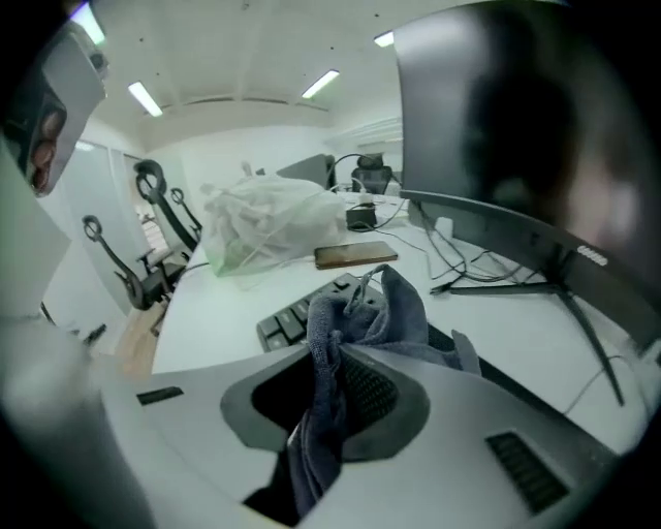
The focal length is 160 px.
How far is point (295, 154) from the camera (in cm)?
343.6
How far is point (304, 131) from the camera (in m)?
3.328
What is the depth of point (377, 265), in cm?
26.4
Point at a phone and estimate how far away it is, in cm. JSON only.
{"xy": [362, 252], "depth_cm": 29.2}
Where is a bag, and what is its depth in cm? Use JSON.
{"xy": [264, 223], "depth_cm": 25.9}
